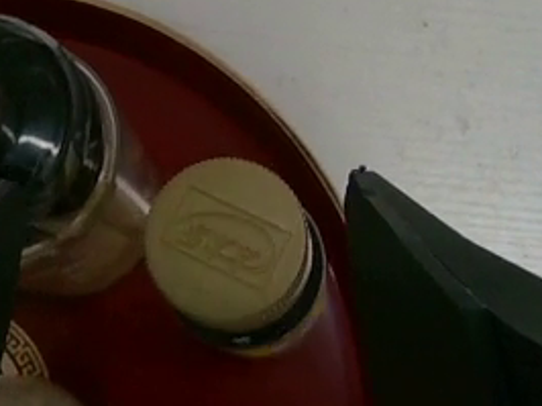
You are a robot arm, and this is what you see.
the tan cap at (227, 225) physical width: 2.6 cm
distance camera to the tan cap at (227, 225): 13.3 cm
